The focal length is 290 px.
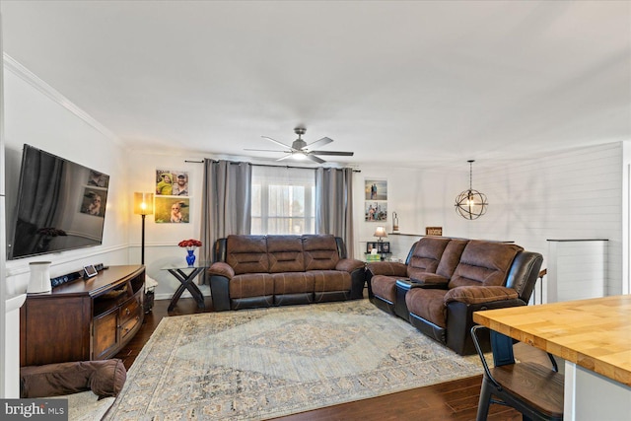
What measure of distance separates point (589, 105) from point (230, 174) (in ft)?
15.7

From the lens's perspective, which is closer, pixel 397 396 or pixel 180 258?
pixel 397 396

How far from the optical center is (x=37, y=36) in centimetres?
185

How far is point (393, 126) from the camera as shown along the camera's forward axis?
3648 millimetres

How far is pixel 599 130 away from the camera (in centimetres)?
375

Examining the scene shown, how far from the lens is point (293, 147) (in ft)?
11.8

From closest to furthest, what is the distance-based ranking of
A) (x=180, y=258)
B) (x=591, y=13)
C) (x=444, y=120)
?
1. (x=591, y=13)
2. (x=444, y=120)
3. (x=180, y=258)

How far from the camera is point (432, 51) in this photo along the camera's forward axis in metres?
1.96

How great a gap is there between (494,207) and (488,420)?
17.8ft

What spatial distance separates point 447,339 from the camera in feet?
9.75

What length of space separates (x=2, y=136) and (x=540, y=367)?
2.52 meters

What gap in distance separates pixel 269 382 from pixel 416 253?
9.34ft

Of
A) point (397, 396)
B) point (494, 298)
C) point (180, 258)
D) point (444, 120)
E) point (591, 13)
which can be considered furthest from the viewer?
point (180, 258)

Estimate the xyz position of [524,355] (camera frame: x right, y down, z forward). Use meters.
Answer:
(2.04, 1.41, 2.86)

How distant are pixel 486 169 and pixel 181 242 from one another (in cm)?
639

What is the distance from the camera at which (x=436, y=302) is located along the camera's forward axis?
3.04m

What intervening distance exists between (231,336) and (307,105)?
2.62m

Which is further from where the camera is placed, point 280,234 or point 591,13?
point 280,234

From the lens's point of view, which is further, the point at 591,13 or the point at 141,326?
the point at 141,326

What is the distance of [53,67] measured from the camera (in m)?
2.23

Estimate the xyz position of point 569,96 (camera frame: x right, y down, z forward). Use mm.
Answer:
(2333, -1051, 2689)

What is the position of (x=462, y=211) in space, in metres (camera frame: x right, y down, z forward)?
(3.50, 0.02, 6.95)

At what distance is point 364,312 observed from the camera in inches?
162
